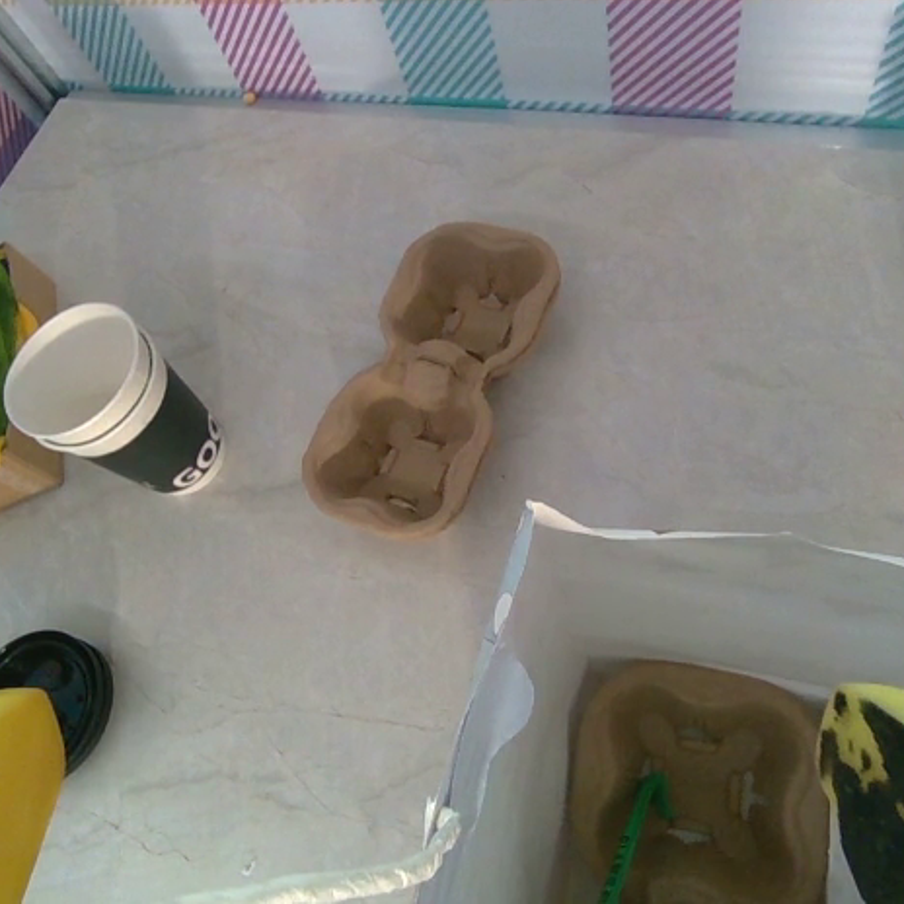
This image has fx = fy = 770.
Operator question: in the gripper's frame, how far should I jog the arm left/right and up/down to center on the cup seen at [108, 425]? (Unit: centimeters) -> Left 17.9 cm; down 10.8 cm.
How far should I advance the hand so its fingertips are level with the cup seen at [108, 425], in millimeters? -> 314 mm.
